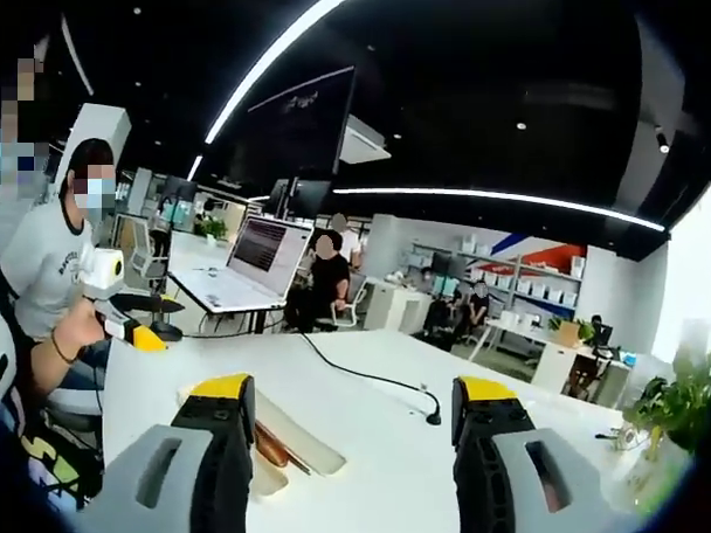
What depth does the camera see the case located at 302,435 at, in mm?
331 millimetres.

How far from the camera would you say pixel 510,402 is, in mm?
74 millimetres.

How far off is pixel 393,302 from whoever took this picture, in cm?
338.9 centimetres.

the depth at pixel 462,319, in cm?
393.7 centimetres.

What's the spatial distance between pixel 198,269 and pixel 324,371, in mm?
568 millimetres.

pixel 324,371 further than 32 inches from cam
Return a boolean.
False

